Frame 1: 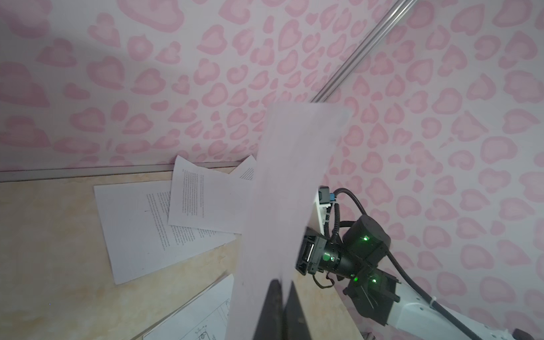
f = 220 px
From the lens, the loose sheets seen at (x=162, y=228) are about 55.0 centimeters away.
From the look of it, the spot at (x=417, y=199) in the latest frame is 68.1 centimeters from the camera.
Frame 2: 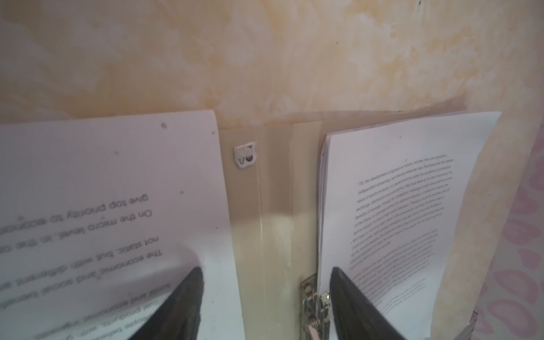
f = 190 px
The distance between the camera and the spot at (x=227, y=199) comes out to 9.9 centimeters.
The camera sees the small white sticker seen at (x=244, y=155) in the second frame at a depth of 9.9 centimeters.
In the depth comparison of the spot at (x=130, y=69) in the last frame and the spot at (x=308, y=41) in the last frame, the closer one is the spot at (x=130, y=69) in the last frame.
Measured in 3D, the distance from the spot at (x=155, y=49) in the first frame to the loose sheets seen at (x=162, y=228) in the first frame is 36.5 centimeters.
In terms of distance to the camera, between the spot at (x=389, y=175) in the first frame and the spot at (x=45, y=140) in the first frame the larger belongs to the spot at (x=389, y=175) in the first frame.
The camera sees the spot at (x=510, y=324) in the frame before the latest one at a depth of 56.7 centimeters.
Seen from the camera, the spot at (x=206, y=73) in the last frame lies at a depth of 8.3 centimeters.
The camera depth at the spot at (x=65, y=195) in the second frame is 7.0 centimeters.
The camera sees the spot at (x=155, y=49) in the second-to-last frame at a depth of 42.9 centimeters.
